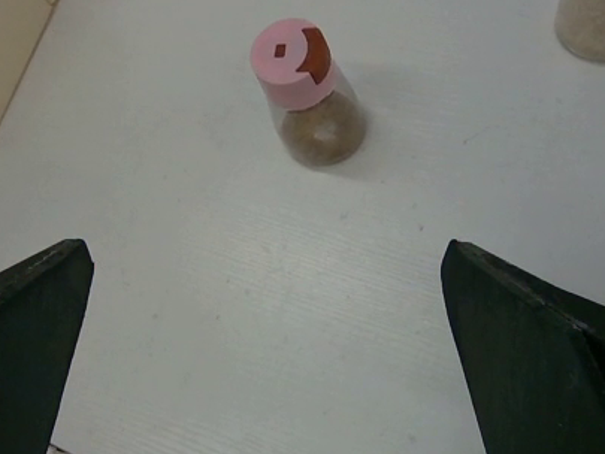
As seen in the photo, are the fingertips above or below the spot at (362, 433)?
Above
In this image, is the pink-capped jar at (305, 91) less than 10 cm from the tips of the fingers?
No
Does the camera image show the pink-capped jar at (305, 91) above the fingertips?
Yes
